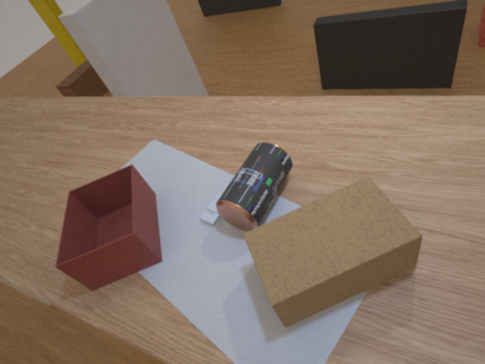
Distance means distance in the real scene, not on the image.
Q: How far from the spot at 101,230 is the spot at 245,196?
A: 285 millimeters
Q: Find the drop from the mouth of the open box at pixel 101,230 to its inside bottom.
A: 76 millimeters
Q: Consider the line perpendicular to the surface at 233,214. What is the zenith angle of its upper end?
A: 90 degrees
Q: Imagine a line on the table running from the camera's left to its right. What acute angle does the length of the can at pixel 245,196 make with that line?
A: 59 degrees
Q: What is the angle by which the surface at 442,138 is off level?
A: 0 degrees
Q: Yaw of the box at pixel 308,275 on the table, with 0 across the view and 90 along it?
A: 18 degrees
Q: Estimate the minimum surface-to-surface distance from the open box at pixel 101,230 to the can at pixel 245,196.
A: 105 millimeters
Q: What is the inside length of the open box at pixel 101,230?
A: 141 millimeters
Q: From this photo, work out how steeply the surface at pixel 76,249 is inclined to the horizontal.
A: 90 degrees
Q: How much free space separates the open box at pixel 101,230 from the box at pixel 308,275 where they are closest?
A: 146 millimeters
